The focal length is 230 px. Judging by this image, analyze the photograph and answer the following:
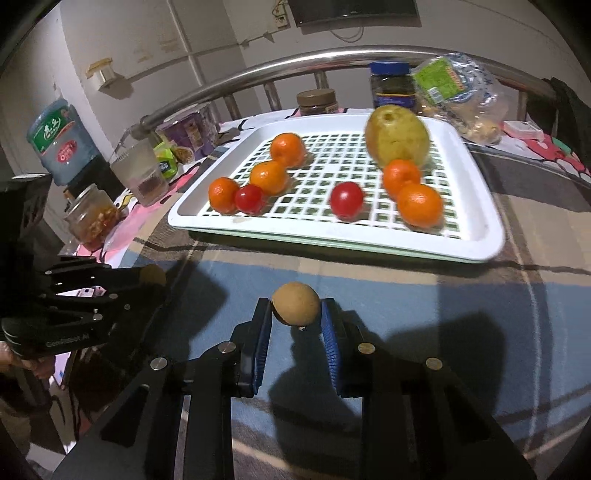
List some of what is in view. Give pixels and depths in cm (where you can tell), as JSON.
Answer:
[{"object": "jar", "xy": [90, 218]}, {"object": "yellow-green pear", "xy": [398, 138], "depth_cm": 16.9}, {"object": "tan round fruit", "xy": [295, 300], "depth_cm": 11.4}, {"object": "tray", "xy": [480, 236]}, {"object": "plastic bag", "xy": [458, 96], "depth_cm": 21.9}]

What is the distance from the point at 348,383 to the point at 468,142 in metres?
0.377

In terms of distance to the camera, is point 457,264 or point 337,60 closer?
point 457,264

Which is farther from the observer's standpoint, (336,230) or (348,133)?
(348,133)

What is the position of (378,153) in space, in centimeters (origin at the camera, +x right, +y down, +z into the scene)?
(8.0, -8.8, 19.2)

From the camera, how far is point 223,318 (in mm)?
165

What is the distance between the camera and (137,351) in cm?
15.7

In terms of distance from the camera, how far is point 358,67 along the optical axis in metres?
0.392

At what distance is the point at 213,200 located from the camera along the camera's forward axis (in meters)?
0.218

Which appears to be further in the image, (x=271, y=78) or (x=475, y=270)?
(x=271, y=78)

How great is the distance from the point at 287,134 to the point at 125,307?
0.240 m

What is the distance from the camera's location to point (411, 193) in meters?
0.144

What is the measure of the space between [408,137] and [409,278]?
122 millimetres

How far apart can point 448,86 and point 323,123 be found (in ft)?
0.722

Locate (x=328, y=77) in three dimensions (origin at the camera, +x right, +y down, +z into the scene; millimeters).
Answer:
(237, -1140, 1207)

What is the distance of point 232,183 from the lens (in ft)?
0.720

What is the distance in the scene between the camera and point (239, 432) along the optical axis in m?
0.103

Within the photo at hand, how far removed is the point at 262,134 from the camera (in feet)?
1.152
